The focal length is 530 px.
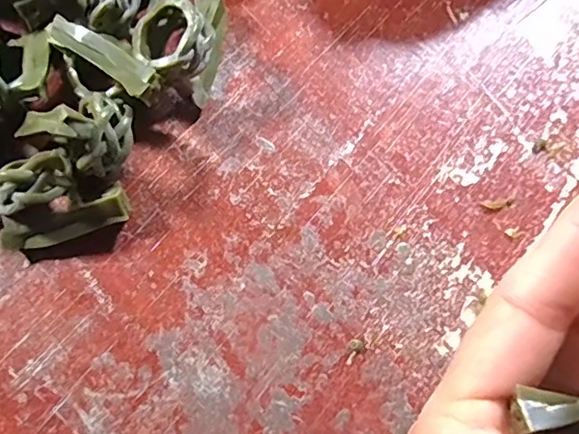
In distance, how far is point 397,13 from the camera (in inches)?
7.49

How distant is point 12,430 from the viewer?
5.76 inches

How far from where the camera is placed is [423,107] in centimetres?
18.1

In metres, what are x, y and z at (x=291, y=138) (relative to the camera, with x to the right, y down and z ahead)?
(0.000, -0.026, 0.175)

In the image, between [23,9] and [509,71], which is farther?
[509,71]

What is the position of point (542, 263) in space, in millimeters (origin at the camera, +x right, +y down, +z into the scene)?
(55, 10, 121)

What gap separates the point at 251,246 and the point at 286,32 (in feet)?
0.252

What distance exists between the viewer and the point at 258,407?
15.2cm

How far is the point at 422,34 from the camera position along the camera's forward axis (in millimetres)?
188

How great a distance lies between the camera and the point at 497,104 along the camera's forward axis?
182mm

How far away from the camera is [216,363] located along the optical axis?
155 mm

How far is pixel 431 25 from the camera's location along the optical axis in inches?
7.46

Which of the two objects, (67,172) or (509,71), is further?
(509,71)

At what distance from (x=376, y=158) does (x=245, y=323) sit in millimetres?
67

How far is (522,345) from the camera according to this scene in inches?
4.67

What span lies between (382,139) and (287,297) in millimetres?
60

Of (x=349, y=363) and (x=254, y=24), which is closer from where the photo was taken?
(x=349, y=363)

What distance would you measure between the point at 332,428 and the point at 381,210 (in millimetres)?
66

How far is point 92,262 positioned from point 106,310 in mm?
15

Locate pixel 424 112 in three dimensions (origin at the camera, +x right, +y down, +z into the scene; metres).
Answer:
(0.044, -0.034, 0.180)

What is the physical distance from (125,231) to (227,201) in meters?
0.033
